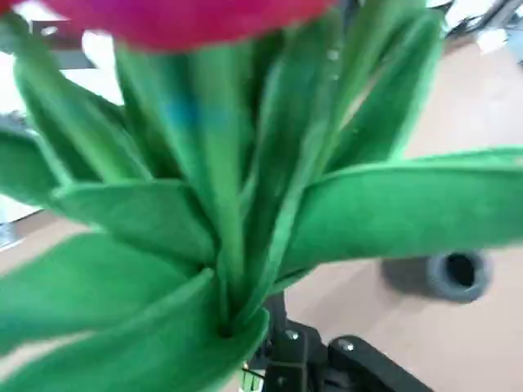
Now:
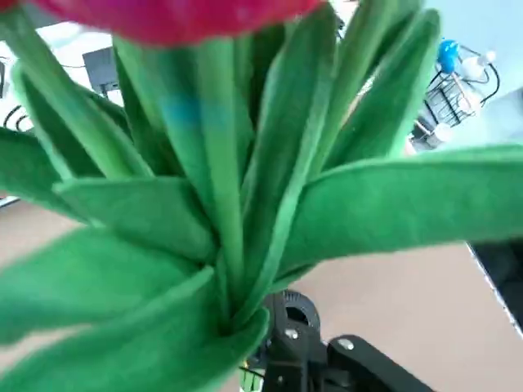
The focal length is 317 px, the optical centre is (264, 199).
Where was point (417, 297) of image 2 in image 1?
out of view
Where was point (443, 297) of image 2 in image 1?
out of view
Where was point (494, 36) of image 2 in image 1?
out of view
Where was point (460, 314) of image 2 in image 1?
out of view
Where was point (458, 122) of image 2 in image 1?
out of view
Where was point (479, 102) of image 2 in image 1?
out of view
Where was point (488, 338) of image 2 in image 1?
out of view
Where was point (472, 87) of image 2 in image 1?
out of view
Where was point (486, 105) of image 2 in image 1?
out of view
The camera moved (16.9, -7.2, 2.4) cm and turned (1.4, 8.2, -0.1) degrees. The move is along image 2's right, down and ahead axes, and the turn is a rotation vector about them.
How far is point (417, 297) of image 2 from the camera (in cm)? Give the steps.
Same point in image 1: out of view, so can't triangulate
Depth by eye: about 66.9 cm
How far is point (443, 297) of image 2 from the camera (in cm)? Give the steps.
Same point in image 1: out of view, so can't triangulate
Depth by eye: about 67.8 cm
